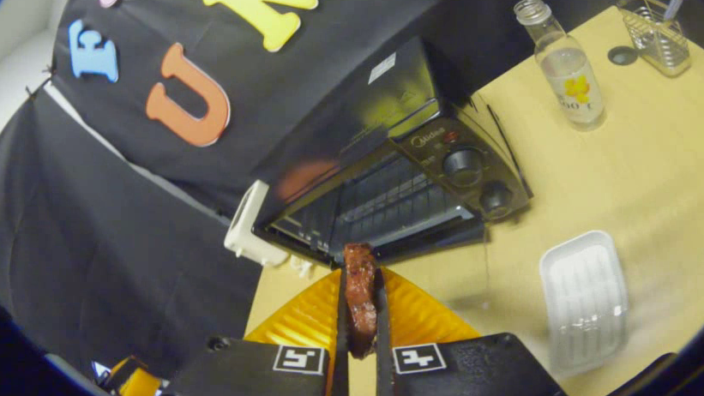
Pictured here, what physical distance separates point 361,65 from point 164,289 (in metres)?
1.06

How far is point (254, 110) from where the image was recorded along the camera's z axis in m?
0.65

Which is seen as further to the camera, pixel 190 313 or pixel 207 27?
pixel 190 313

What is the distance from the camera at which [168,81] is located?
0.59 meters

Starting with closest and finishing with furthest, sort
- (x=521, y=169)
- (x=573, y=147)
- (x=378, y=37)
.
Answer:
1. (x=573, y=147)
2. (x=521, y=169)
3. (x=378, y=37)

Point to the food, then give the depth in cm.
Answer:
(361, 297), 10.7 cm

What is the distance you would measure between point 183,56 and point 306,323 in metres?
0.78

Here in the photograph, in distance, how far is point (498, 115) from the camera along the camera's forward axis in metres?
0.38

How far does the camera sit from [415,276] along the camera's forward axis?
1.192ft

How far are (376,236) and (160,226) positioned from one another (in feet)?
2.42

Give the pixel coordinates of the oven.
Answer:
[397, 188]

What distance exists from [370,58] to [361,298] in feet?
1.83

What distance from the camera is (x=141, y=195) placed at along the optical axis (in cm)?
68.8

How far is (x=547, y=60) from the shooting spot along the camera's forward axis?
0.20 m

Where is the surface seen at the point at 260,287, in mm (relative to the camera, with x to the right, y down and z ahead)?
(-269, 309, 741)

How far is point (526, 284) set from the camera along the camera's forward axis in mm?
230

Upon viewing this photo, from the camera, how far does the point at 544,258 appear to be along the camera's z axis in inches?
8.45

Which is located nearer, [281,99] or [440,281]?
[440,281]

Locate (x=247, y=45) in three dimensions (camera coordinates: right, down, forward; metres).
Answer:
(-0.254, -0.403, 0.519)
